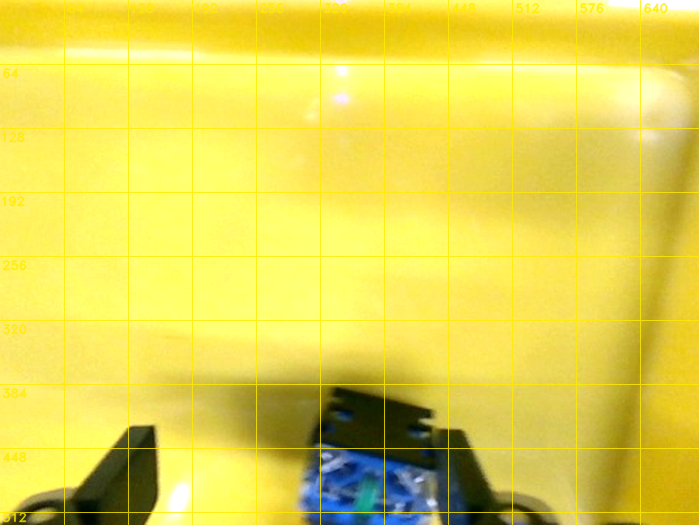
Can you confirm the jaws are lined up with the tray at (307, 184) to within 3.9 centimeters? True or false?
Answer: false
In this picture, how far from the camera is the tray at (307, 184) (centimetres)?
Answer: It's 16.0 centimeters away.
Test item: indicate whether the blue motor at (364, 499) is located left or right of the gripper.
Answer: That's right.
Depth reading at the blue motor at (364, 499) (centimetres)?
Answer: About 15.4 centimeters from the camera.
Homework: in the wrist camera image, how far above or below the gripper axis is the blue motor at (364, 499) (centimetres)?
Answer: Target offset 0.9 centimeters down.
